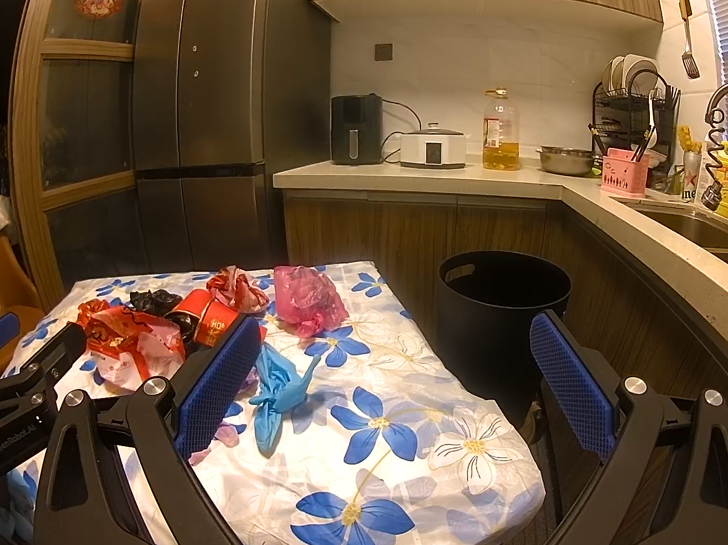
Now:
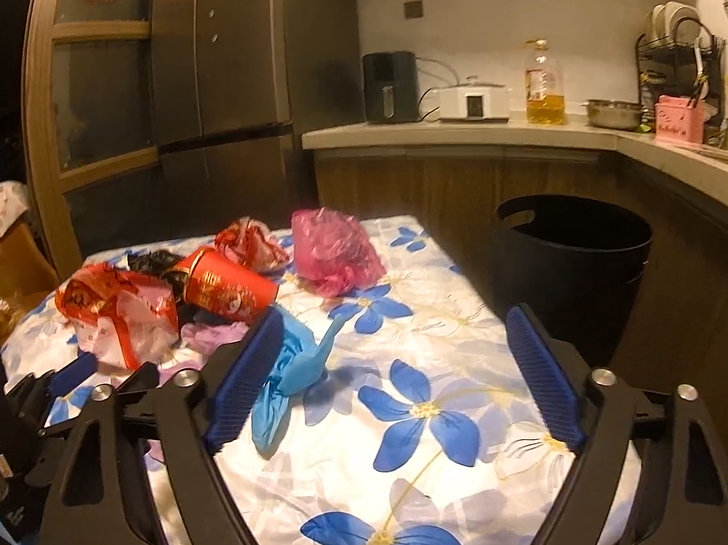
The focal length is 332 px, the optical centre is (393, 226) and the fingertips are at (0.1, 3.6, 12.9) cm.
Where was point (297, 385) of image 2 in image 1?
[287, 405]
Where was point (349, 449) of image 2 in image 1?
[326, 449]
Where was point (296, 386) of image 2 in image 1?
[286, 406]
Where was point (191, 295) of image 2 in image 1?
[201, 337]
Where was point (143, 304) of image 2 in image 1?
[158, 342]
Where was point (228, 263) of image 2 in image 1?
[220, 305]
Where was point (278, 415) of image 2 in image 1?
[275, 426]
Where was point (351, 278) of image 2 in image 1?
[321, 322]
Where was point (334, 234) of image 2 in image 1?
[308, 287]
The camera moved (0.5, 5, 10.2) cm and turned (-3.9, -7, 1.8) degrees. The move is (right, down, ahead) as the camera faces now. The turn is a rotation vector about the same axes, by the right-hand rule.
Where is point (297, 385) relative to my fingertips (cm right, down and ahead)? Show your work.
Match in image 1: (287, 405)
Lens distortion: too large to triangulate
Depth by eye ≈ 22.7 cm
Right of the camera ≈ -7.4 cm
Down from the camera ≈ 12.3 cm
Offset = (right, down, depth) - fingertips = (-7.4, 12.3, 22.7) - (0.1, 3.6, 12.9) = (-7.5, 8.7, 9.8) cm
Between the fingers? no
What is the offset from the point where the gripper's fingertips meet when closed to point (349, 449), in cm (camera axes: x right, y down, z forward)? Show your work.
Match in image 1: (326, 449)
Lens distortion: too large to triangulate
Depth by eye ≈ 19.7 cm
Right of the camera ≈ -3.2 cm
Down from the camera ≈ 16.0 cm
Offset = (right, down, depth) - fingertips = (-3.2, 16.0, 19.7) - (0.1, 3.6, 12.9) = (-3.3, 12.4, 6.8) cm
Between the fingers? no
